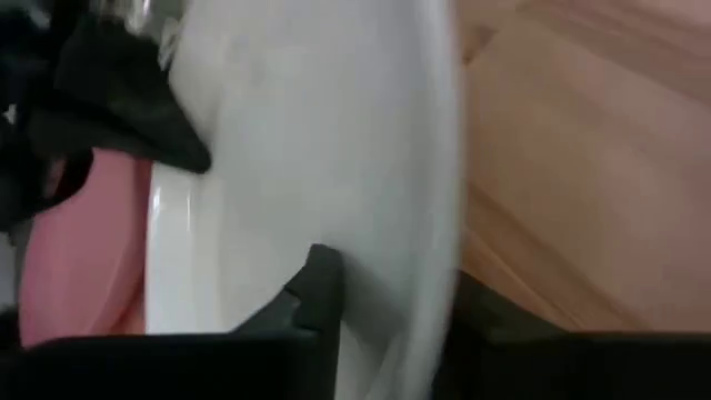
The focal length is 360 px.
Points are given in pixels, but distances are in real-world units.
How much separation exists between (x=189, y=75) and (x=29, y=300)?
0.267 meters

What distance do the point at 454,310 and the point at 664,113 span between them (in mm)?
87

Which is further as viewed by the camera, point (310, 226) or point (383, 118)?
point (310, 226)

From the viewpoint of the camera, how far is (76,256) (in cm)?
32.0

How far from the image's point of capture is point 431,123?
0.085 meters

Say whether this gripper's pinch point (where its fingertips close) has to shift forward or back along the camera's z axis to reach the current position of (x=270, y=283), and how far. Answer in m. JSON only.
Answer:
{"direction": "forward", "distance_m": 0.036}

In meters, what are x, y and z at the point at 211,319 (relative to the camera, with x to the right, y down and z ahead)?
(-0.070, 0.059, 0.177)

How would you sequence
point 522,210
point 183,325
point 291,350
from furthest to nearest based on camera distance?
1. point 183,325
2. point 522,210
3. point 291,350

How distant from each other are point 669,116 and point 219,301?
0.610 feet

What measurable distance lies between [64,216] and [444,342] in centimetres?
39.3

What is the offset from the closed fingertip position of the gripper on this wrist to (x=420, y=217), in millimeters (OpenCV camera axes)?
(5, -14, -24)

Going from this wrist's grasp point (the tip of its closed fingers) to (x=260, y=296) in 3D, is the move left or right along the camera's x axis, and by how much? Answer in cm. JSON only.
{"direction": "left", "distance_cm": 4.9}

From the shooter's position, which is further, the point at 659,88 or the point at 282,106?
the point at 282,106

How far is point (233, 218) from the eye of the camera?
17.7 cm

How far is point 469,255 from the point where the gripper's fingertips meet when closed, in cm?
3.2

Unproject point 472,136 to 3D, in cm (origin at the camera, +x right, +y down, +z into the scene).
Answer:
(4.3, -2.3, 13.2)

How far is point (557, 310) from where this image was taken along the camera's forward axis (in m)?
0.105

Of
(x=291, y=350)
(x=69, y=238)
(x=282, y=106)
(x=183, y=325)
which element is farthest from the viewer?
(x=69, y=238)

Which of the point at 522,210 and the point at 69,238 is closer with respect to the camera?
the point at 522,210

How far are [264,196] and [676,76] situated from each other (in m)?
0.144

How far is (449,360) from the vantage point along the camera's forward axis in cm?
7.3

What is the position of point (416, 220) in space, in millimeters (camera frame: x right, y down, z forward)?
(15, 5, 87)

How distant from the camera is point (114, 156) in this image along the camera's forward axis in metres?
0.307

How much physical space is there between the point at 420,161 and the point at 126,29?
181 millimetres

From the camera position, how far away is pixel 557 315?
0.105 m

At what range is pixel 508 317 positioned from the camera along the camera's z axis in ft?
0.209

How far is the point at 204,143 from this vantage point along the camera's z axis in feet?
0.663
